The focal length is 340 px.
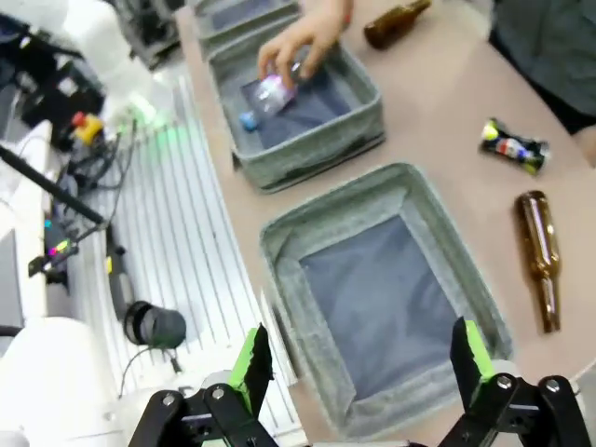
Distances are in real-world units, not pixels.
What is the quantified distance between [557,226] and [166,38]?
8.287ft

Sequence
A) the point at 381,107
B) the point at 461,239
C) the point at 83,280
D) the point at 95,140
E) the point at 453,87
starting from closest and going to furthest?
1. the point at 461,239
2. the point at 381,107
3. the point at 453,87
4. the point at 83,280
5. the point at 95,140

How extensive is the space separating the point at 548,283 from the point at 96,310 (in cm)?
84.1

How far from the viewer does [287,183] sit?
0.508 meters

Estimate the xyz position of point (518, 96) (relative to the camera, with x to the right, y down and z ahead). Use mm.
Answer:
(391, -239, 467)

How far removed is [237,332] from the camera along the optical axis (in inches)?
23.27

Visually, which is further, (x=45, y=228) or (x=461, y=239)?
(x=45, y=228)

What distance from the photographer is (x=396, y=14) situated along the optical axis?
0.531 m

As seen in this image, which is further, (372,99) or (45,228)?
(45,228)

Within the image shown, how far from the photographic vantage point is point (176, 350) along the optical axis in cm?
60.3

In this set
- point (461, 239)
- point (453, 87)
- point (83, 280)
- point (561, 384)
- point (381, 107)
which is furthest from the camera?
point (83, 280)

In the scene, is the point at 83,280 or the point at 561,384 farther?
the point at 83,280

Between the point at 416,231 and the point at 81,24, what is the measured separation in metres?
0.773

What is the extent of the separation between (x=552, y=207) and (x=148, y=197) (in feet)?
2.659

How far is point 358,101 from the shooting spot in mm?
508

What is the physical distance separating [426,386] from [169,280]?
520mm

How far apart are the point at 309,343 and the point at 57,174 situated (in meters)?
0.917

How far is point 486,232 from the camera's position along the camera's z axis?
416mm

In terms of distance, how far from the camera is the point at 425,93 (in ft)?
1.673

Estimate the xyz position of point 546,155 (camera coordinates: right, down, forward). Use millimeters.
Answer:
(363, -112, 384)

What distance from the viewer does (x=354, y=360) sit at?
15.79 inches

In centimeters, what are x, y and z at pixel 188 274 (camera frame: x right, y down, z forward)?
(-21.0, 8.1, 65.8)

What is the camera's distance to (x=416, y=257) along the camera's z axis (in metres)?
0.426
